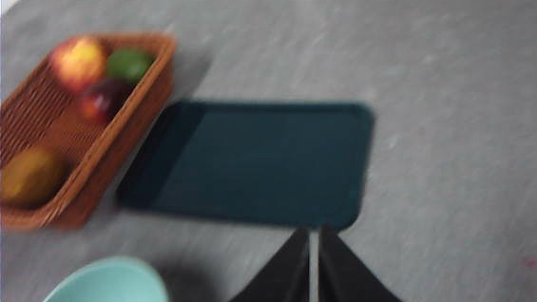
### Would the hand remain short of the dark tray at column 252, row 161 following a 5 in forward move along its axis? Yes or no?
yes

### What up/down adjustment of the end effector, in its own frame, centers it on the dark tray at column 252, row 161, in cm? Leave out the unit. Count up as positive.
-12.1

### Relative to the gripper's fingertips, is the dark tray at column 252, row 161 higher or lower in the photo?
higher

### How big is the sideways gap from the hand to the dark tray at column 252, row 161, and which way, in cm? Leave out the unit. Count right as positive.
-6.5

